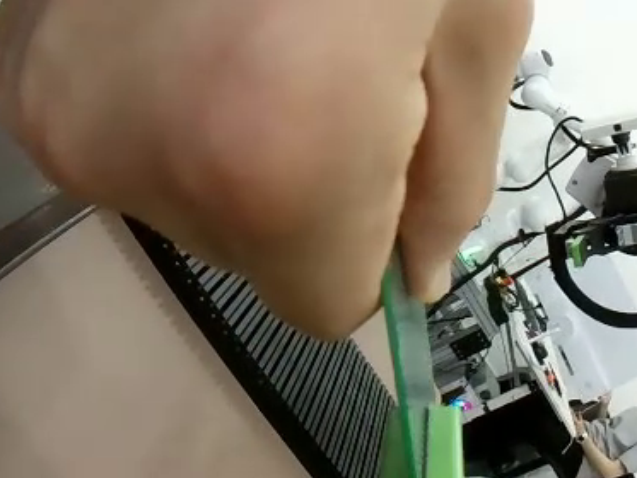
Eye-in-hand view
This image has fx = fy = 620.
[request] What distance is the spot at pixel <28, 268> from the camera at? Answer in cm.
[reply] It's roughly 33.9 centimeters from the lens.
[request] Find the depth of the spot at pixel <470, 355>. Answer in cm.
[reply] I'd say 247.5 centimeters.
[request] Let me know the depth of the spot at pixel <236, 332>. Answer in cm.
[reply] Maybe 46.6 centimeters.
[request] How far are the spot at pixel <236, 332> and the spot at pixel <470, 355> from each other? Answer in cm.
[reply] Roughly 216.4 centimeters.
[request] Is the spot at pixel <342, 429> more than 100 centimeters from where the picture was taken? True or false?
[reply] false
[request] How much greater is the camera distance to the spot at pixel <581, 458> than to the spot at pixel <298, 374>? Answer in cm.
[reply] Close to 224.0 centimeters.
